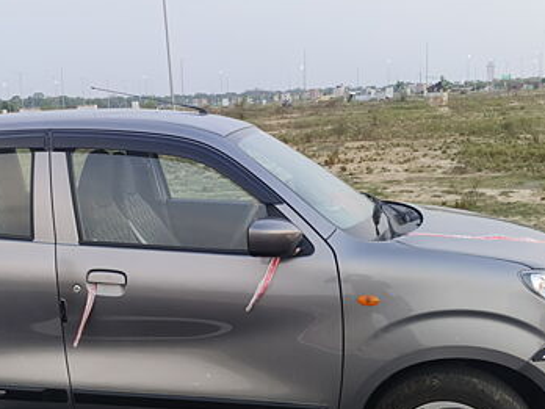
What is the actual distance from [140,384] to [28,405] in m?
0.54

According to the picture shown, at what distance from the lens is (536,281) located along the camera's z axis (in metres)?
3.31

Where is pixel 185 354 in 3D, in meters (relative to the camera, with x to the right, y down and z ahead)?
(-0.36, 0.63, 3.36)

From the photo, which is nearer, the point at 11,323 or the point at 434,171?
the point at 11,323

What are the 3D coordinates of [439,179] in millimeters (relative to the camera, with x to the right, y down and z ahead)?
(3517, -520, 17448)

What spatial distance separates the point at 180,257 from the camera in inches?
133

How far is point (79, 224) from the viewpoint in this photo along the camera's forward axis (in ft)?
11.3

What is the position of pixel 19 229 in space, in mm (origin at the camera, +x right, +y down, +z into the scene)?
(-1109, 109, 3482)

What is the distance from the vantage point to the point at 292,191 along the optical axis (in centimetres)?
349

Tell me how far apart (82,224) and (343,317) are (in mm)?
1184

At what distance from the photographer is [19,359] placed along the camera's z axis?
136 inches

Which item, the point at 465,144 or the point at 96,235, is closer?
the point at 96,235

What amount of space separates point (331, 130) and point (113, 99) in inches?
1234

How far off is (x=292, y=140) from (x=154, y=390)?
101ft

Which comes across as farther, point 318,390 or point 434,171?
point 434,171

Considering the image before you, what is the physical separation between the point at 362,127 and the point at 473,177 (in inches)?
940

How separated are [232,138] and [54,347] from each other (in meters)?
1.22

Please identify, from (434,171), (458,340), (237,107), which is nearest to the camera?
(458,340)

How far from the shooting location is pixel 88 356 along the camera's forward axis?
11.2ft

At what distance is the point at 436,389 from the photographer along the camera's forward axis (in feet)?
10.7

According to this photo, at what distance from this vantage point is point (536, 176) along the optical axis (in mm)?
17126

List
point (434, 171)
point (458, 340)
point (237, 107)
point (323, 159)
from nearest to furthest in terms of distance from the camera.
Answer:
point (458, 340) < point (434, 171) < point (323, 159) < point (237, 107)

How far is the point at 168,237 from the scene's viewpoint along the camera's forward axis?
3463mm
